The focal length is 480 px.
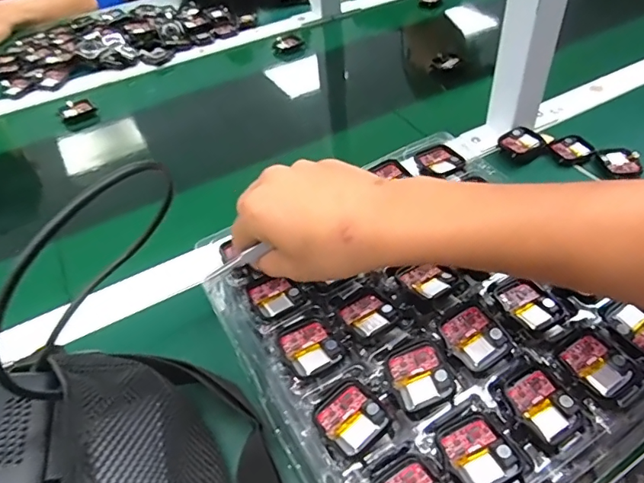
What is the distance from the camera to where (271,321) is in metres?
0.346

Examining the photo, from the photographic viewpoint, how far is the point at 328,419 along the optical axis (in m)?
0.289

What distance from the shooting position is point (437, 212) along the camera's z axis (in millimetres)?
282

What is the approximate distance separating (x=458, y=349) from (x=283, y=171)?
0.535 ft

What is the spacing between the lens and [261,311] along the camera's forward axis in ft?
1.145

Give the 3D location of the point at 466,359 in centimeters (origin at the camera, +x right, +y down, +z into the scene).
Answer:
(9.4, 7.6, 30.7)

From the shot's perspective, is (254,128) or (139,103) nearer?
(139,103)

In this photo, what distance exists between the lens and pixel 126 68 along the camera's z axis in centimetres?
74.4

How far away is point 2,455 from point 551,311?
1.111 ft

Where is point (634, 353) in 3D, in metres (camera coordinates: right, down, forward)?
(0.200, 0.072, 0.296)

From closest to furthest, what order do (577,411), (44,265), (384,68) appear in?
(577,411), (44,265), (384,68)

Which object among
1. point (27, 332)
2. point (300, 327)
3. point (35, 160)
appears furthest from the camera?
point (35, 160)

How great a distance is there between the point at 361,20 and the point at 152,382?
1.272 meters

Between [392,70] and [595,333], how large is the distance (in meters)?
1.261

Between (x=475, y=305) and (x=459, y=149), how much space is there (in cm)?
27.7

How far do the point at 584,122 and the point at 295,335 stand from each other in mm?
438

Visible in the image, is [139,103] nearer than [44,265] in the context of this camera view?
Yes

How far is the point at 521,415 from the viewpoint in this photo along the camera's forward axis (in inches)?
10.90

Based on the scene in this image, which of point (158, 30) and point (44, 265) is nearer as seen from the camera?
point (158, 30)

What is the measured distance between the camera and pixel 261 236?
0.305 meters

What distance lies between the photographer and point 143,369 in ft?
1.043

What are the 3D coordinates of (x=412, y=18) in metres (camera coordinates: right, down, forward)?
(0.255, -0.624, 1.325)

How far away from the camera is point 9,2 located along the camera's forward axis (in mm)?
913
